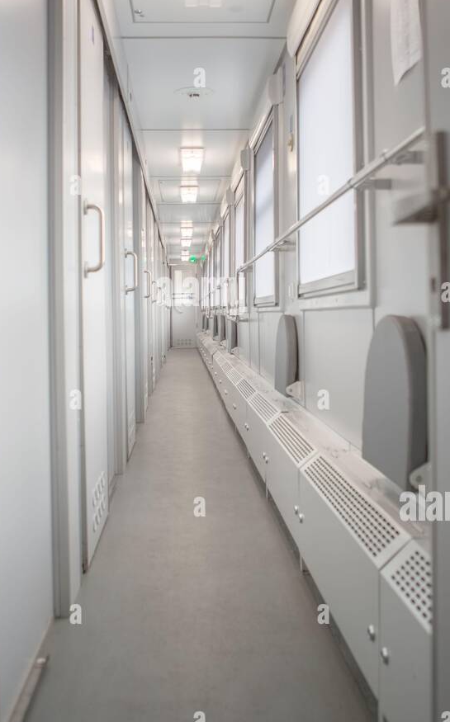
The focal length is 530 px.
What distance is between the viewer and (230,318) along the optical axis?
23.9 feet

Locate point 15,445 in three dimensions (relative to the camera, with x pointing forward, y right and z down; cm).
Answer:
(149, -60, 24)

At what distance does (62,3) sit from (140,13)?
1.53m

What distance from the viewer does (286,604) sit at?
212 centimetres

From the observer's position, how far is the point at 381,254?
6.27 ft

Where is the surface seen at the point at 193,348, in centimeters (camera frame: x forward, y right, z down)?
(1905, -116, -49)

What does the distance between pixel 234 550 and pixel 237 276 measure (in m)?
4.45

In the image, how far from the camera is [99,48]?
108 inches

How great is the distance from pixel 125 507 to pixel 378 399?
198 centimetres

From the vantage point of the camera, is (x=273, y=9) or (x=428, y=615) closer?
(x=428, y=615)

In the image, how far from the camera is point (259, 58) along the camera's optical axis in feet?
12.4

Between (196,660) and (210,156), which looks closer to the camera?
(196,660)

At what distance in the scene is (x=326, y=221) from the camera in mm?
2655

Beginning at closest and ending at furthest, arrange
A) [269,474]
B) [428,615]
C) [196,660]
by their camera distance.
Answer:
[428,615]
[196,660]
[269,474]

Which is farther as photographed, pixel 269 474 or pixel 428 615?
pixel 269 474

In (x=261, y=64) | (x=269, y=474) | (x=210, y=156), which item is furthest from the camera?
(x=210, y=156)

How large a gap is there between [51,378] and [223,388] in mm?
4380

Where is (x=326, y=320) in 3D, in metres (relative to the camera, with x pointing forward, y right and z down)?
(2.64, 0.50, -0.21)

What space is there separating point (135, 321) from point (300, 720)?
406 centimetres

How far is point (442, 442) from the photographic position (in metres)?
0.90

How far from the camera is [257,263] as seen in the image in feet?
16.3

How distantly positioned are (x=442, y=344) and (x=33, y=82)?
1.50 m

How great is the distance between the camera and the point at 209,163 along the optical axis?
21.5ft
